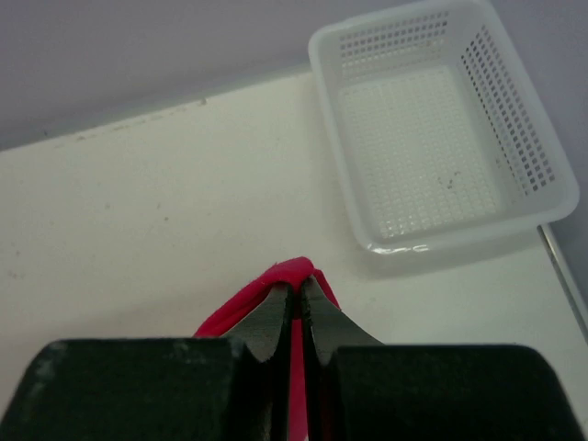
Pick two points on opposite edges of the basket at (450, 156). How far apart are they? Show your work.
Real size: about 26.5 cm
Opposite edges: (334, 150), (538, 99)
Apparent size = sqrt((538 - 334)^2 + (150 - 99)^2) = 210 px
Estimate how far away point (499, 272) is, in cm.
49.3
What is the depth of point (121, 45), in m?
0.534
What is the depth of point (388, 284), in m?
0.505
